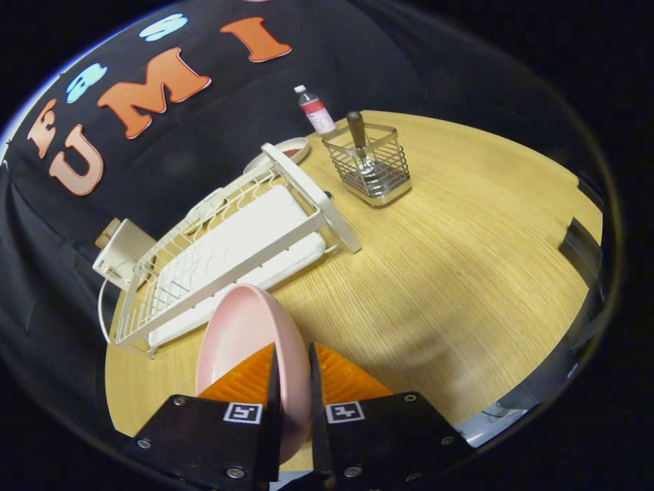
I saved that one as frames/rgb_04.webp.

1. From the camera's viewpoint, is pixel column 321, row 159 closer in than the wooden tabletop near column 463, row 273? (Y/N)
N
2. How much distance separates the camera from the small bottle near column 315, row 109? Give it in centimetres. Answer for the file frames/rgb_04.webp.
Depth: 46.7 centimetres.
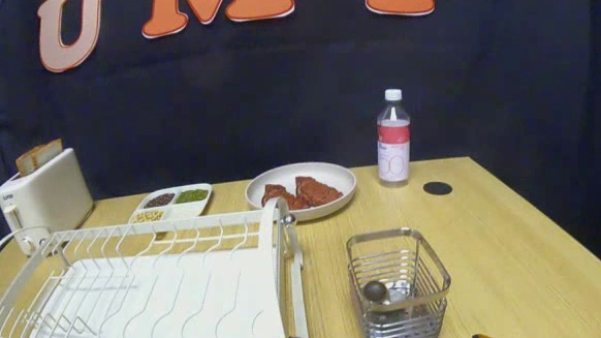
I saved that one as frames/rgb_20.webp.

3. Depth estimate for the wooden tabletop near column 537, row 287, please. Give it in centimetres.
Roughly 27.1 centimetres from the viewpoint.
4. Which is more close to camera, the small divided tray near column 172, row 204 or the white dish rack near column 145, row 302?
The closer one is the white dish rack.
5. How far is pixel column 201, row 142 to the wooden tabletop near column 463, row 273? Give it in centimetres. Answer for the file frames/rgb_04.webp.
Roughly 74.5 centimetres.
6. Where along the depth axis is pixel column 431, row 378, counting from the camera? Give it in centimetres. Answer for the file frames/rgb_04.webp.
Roughly 13.0 centimetres.
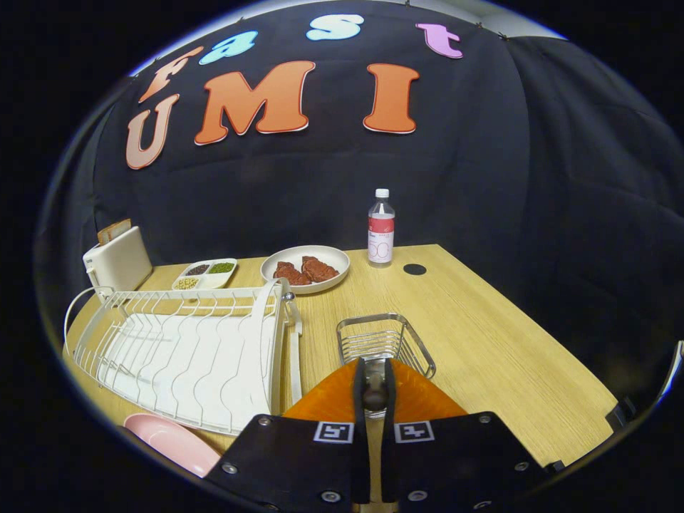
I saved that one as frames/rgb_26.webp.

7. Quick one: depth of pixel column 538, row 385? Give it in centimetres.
It's roughly 15.3 centimetres from the lens.
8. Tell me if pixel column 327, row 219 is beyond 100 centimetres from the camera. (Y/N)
N
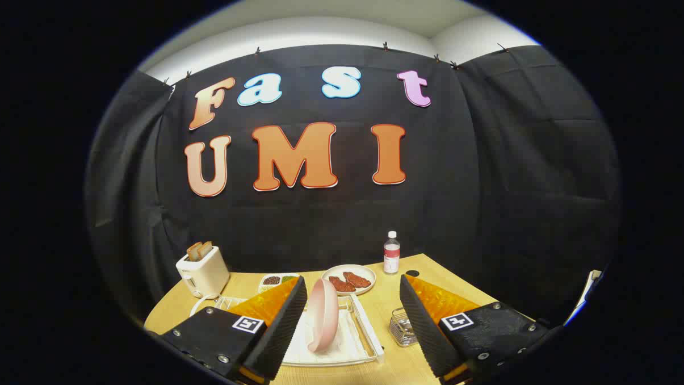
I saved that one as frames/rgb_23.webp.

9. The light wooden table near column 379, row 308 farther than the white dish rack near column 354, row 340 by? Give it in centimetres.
Something like 12.8 centimetres.
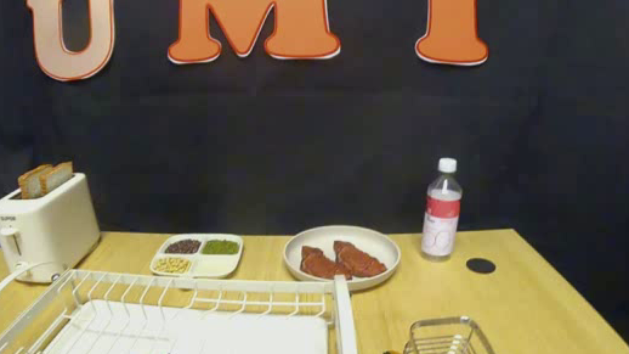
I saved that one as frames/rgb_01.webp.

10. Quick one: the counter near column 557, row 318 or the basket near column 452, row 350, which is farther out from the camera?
The counter sits farther back.
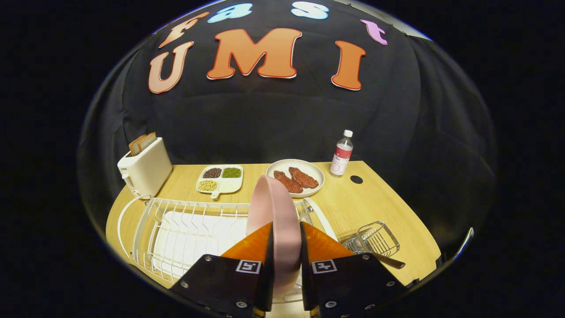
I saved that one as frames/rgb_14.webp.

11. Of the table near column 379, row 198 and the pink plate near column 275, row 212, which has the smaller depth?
That would be the pink plate.
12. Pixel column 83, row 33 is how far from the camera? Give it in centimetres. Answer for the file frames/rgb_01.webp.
About 69.9 centimetres.
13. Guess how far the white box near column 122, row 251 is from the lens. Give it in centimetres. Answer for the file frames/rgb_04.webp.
The white box near column 122, row 251 sits about 36.3 centimetres away.
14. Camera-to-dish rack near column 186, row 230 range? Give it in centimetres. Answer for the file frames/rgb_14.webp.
Roughly 23.2 centimetres.
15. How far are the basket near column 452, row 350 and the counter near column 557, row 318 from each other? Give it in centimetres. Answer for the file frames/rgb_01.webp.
About 21.3 centimetres apart.
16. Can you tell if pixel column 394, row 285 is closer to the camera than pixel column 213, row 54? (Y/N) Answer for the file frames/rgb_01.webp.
Y
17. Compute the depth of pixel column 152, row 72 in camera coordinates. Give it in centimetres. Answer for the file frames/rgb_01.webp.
Depth: 72.7 centimetres.
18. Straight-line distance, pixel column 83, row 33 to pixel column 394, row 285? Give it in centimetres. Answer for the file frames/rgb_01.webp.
About 82.6 centimetres apart.
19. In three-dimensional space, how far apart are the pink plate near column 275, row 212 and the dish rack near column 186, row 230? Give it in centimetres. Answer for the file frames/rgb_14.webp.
It's about 27.1 centimetres.
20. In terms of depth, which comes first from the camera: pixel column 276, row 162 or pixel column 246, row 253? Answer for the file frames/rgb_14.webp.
pixel column 246, row 253
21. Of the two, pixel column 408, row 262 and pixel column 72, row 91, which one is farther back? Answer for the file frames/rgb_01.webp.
Pixel column 72, row 91 lies farther out.
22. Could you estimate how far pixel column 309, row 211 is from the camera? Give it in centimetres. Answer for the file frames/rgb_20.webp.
Approximately 48.3 centimetres.
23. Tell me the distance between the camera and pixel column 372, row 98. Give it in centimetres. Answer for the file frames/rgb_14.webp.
51.4 centimetres from the camera.
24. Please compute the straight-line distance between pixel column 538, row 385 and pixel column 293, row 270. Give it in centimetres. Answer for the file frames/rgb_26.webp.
Best guess: 49.0 centimetres.
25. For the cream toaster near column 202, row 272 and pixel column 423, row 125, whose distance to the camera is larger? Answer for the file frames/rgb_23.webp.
My answer is pixel column 423, row 125.
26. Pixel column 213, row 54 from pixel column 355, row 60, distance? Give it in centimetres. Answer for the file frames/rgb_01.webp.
Somewhere around 27.1 centimetres.
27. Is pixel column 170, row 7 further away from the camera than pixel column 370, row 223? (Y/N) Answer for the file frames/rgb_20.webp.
Y
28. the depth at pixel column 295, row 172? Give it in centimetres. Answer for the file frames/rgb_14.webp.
It's about 47.9 centimetres away.
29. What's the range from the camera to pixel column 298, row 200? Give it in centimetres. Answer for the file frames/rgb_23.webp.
71.7 centimetres.
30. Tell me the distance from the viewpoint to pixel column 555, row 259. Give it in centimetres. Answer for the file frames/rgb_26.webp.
It's roughly 51.1 centimetres from the lens.
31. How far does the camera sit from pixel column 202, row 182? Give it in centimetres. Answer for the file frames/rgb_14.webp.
Estimated at 38.4 centimetres.
